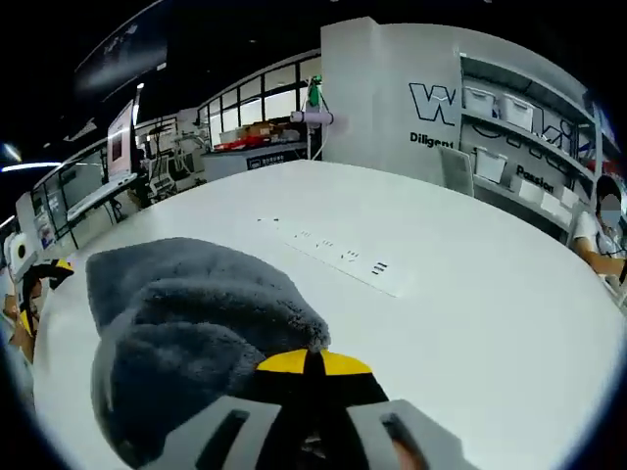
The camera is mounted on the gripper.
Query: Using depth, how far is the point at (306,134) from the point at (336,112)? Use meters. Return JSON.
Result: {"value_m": 0.49}
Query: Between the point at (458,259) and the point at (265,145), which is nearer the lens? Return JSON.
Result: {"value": "point at (458,259)"}
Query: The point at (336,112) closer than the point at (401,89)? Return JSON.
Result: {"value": false}
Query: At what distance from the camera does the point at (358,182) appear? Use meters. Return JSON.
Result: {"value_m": 0.59}
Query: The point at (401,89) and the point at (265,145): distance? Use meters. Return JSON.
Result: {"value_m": 1.65}
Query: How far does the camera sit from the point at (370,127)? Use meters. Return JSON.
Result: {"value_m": 2.00}
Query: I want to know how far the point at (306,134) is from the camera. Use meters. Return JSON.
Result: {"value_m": 2.15}
